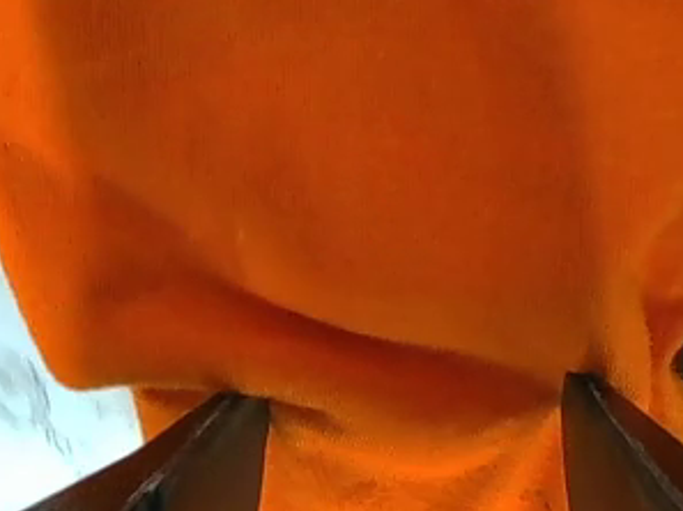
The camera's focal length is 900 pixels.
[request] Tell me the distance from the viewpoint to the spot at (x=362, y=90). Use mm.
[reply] 121 millimetres
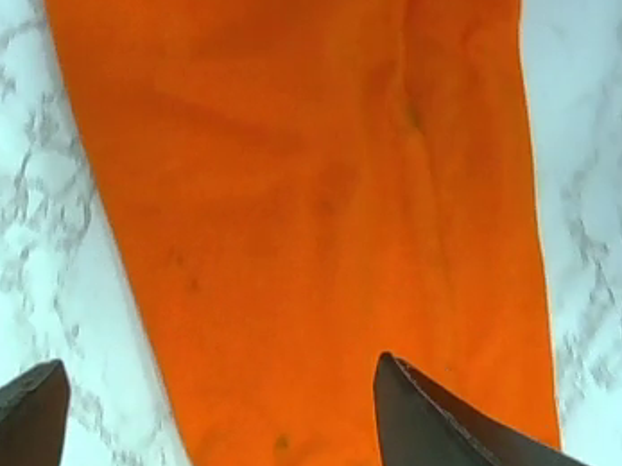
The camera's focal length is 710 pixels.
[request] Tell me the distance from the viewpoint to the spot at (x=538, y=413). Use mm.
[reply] 312 millimetres
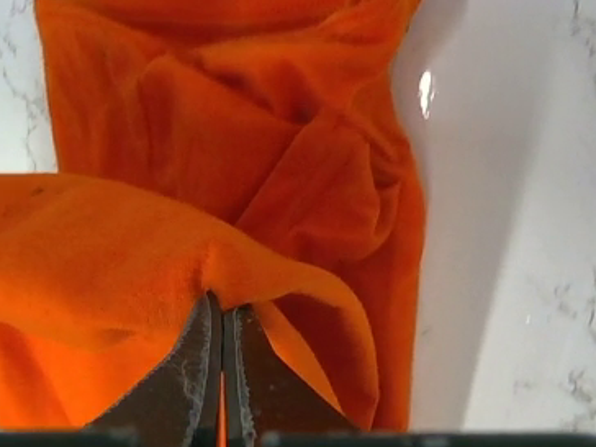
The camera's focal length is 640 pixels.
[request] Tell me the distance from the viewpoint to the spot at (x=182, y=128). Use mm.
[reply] 254 millimetres
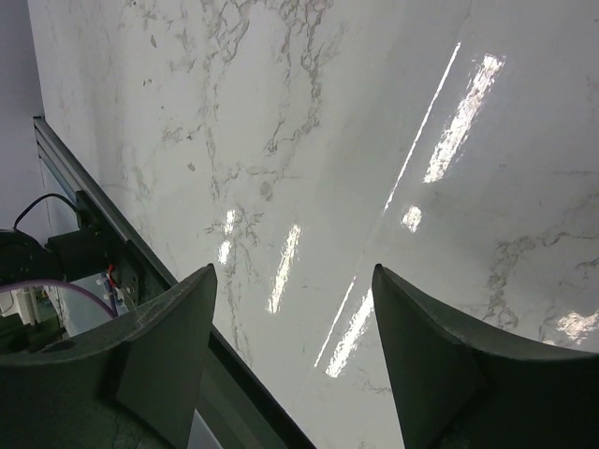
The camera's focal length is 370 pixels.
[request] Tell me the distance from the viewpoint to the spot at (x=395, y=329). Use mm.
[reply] 116 millimetres
